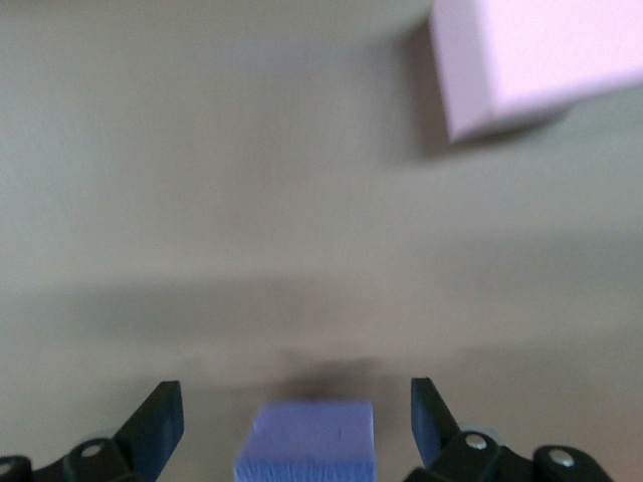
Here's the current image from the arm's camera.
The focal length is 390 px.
In gripper terms, how much left/right and up/down until the tool tip points at the purple block at (306,442)?
right 0.4cm and down 2.4cm
What's the camera depth reading for the purple block at (306,442)?
16.2cm
